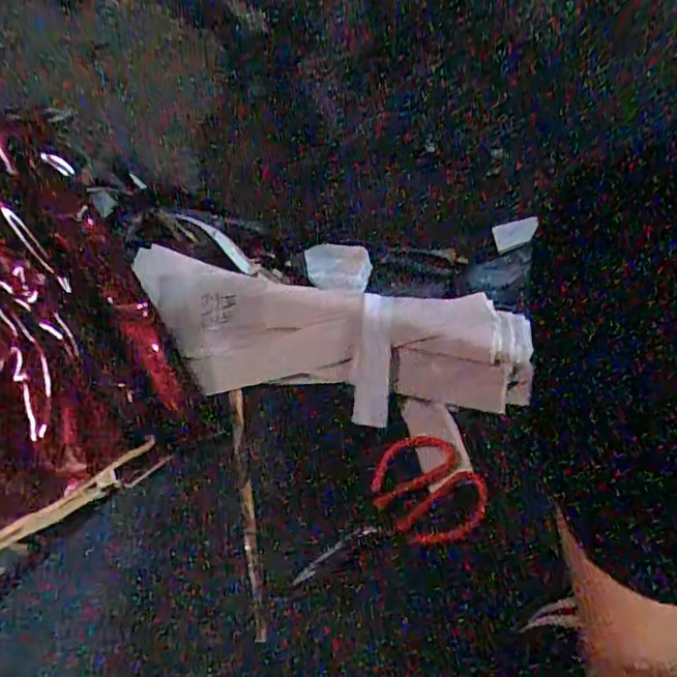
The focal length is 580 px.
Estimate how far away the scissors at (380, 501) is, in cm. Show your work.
Edges: (298, 572), (483, 519)
Physical span parallel to the image plane ≈ 19.9 cm
Span in pixels = √((483 - 298)² + (572 - 519)²) = 192 px
Distance from the camera = focal length · physical span / span in pixels = 580 · 19.9 / 192 = 60.1 cm
